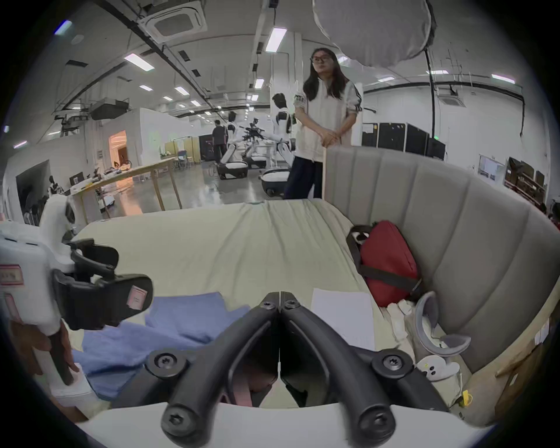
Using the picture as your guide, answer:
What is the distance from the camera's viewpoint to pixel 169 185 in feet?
12.293

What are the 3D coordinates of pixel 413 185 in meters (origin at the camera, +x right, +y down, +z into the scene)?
(0.370, -0.106, 0.355)

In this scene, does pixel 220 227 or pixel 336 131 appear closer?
pixel 220 227

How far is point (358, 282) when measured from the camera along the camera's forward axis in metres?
0.417

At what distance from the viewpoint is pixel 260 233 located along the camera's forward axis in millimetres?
675

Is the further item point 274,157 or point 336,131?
point 274,157

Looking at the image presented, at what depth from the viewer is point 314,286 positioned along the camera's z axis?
0.421m

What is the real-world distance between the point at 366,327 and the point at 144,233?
998 millimetres

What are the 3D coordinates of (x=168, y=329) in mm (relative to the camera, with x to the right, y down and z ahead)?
(-263, 248, 278)

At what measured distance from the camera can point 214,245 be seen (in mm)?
602

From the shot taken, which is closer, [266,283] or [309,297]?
[309,297]

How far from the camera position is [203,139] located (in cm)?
609.9

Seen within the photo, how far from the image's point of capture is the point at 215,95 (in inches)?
225.24

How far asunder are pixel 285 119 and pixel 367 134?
3098mm

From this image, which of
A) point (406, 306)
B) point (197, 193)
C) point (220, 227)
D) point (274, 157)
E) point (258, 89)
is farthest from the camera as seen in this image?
point (258, 89)

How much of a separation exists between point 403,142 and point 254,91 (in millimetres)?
6245

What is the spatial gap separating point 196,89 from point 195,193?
5996mm

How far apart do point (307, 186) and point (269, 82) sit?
6.352m

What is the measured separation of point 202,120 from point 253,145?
405.7cm

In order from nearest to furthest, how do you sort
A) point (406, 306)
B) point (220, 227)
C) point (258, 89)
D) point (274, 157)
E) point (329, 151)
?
point (406, 306), point (220, 227), point (329, 151), point (274, 157), point (258, 89)

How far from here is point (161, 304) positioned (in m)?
0.336

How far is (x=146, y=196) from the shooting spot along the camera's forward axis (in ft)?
10.189

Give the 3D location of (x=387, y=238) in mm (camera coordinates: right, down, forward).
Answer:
(287, 38, 381)
